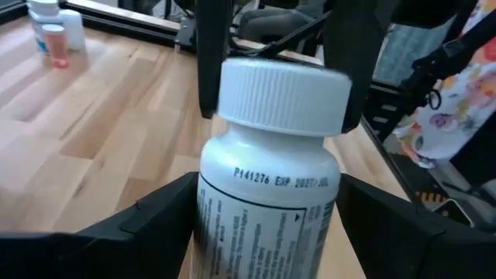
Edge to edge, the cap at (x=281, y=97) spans 2.0 cm.
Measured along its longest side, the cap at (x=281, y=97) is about 4.3 cm.
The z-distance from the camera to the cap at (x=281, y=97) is 7.5 cm.
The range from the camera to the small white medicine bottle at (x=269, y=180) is 7.5 cm.
